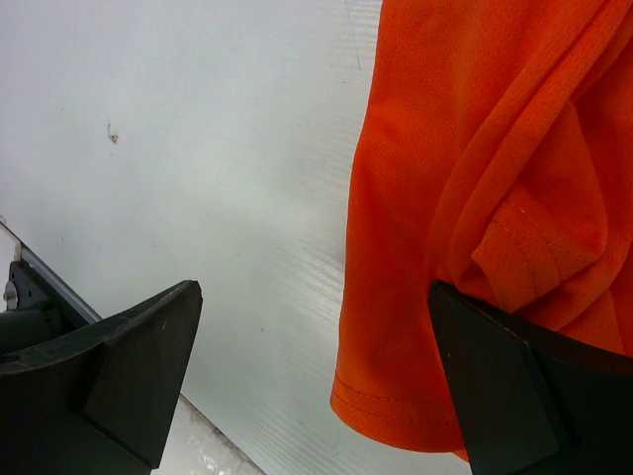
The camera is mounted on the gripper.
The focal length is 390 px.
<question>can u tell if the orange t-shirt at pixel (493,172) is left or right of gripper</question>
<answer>Right.</answer>
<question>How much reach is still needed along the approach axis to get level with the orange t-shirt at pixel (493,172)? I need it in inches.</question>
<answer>0.2 inches.</answer>
